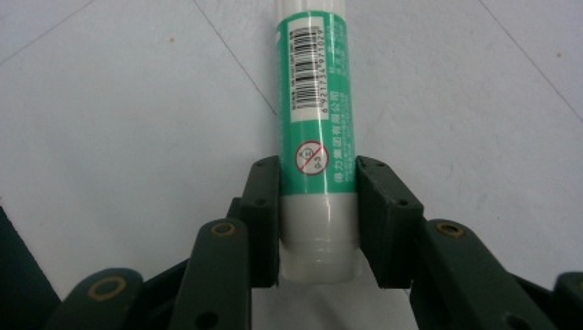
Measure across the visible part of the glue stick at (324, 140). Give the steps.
Real size: about 2.0 cm
Endpoints: (281, 142), (353, 140)
Apparent size = sqrt((353 - 281)^2 + (142 - 140)^2) = 72 px
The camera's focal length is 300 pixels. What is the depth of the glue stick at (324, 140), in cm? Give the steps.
Depth = focal length * real size / apparent size = 300 * 2.0 / 72 = 8.3 cm
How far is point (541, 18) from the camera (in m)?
0.119
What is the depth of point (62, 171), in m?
0.117
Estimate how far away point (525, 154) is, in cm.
11.4
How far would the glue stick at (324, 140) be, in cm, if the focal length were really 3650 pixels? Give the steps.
Depth = focal length * real size / apparent size = 3650 * 2.0 / 72 = 101.4 cm
